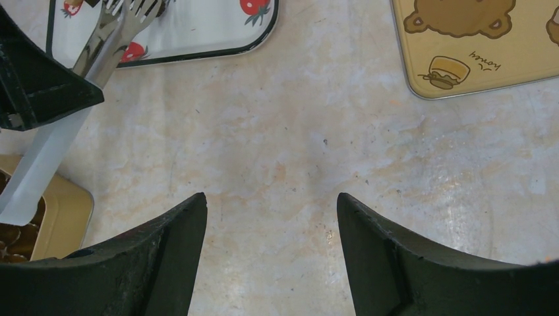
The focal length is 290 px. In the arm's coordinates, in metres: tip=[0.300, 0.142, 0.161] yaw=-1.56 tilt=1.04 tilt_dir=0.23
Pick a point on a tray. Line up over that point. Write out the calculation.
Tray: pixel (204, 29)
Where the gripper would land: (324, 198)
Error right in the picture ≈ -0.136 m
Error up in the picture ≈ 0.200 m
Picture right, in the arm's axes = (cos(yaw), sin(yaw)) = (cos(-1.56), sin(-1.56)) = (0.011, -1.000)
Picture up, in the arm's axes = (-sin(yaw), cos(yaw)) = (1.000, 0.011)
Move = error right * picture right + error up * picture up = -0.136 * (0.011, -1.000) + 0.200 * (1.000, 0.011) = (0.199, 0.138) m
Target = tip + move = (0.300, 0.142) + (0.199, 0.138) = (0.499, 0.280) m
Length of the move = sqrt(0.199^2 + 0.138^2) = 0.242 m
Lined up already (within 0.02 m)? 0.242 >= 0.02, so no
